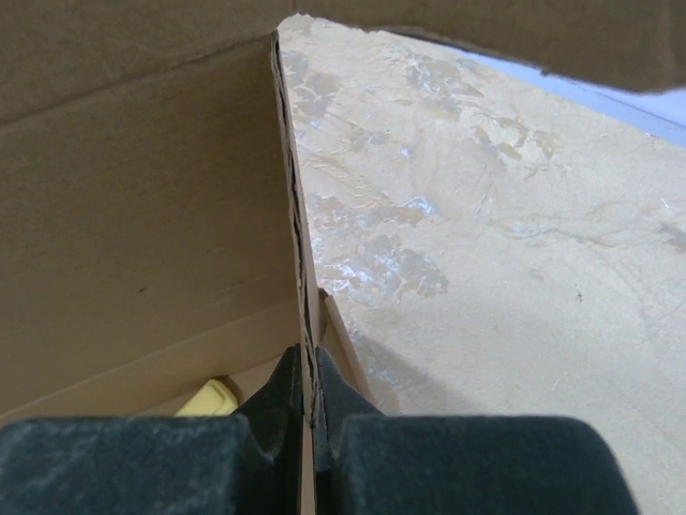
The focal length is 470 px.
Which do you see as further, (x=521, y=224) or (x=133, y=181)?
(x=521, y=224)

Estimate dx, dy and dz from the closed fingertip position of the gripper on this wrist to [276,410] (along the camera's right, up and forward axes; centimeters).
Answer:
(-0.2, -0.1, -5.9)

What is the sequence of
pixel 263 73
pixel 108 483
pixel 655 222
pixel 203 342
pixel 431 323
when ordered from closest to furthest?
pixel 108 483 → pixel 263 73 → pixel 203 342 → pixel 431 323 → pixel 655 222

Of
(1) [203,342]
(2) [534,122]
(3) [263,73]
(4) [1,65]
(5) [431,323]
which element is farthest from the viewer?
(2) [534,122]

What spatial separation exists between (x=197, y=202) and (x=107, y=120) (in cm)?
4.1

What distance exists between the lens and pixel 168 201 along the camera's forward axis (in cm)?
14.3

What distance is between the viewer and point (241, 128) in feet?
0.422

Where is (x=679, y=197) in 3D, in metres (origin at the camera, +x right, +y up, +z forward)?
(0.222, 0.039, 0.320)

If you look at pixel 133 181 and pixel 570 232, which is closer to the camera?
pixel 133 181

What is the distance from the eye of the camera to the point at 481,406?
26.8cm

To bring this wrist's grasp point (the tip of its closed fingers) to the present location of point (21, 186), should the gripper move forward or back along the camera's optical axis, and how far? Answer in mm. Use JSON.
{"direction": "back", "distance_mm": 28}

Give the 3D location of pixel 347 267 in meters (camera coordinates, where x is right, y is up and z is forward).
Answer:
(0.003, -0.007, 0.310)

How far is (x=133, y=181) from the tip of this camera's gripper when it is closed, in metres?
0.072

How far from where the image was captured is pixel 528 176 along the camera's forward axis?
33.4 cm

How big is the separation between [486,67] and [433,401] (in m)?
0.267

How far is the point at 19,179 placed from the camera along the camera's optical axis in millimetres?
117

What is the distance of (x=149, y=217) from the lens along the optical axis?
5.76 inches

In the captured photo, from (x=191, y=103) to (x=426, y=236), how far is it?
224mm

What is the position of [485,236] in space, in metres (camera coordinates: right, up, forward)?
(0.094, 0.014, 0.315)

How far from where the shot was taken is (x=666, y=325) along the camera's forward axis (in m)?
0.283

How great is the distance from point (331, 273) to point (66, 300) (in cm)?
17.2

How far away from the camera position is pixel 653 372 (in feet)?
0.892

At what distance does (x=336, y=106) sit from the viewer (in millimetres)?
372

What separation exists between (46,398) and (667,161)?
1.347ft

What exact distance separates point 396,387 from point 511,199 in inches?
6.01

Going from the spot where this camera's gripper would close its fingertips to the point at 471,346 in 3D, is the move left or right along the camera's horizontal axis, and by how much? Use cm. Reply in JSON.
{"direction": "right", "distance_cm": 8.8}

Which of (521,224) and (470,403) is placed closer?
(470,403)
